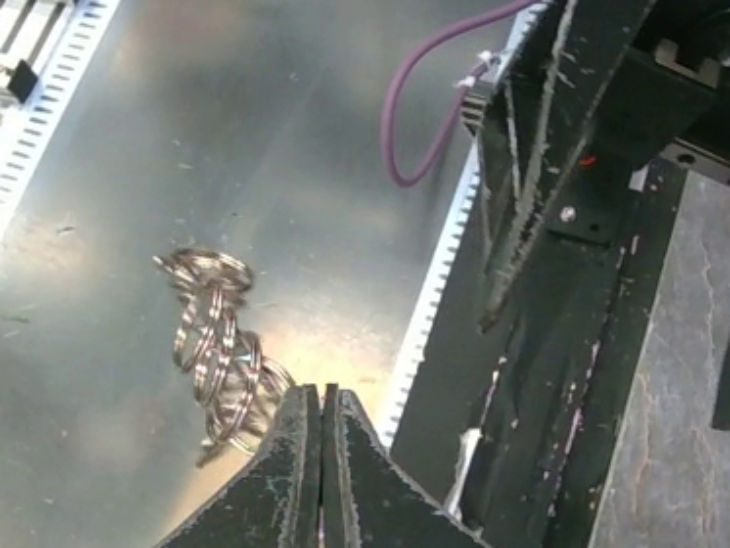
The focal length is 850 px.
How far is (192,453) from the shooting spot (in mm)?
588

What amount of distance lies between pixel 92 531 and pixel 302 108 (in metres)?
0.358

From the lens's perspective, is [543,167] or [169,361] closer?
[543,167]

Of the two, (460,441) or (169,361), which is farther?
(169,361)

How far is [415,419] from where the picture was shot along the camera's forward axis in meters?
0.578

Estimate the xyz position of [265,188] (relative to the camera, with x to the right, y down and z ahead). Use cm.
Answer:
(-7.8, -6.6, 65.8)

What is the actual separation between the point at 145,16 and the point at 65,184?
0.169 m

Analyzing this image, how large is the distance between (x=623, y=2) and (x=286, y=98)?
19.19 inches

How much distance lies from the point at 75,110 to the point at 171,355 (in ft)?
0.788

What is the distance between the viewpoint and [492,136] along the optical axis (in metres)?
0.290

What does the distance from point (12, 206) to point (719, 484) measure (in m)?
0.566

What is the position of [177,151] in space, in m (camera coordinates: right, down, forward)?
(-0.152, -0.098, 0.680)

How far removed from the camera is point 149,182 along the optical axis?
672 millimetres

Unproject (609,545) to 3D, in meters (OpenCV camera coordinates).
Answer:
(0.156, 0.174, 0.539)

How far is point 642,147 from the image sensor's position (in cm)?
28.7

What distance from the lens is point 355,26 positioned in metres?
0.705

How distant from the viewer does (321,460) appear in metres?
0.107

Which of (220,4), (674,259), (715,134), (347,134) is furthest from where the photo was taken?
(220,4)

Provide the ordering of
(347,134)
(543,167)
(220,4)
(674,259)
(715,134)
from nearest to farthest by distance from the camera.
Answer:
(543,167), (715,134), (674,259), (347,134), (220,4)

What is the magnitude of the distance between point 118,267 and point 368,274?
0.196 meters

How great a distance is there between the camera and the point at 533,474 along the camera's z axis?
1.832 ft

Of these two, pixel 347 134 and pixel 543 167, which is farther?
pixel 347 134

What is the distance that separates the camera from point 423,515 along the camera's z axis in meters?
0.088
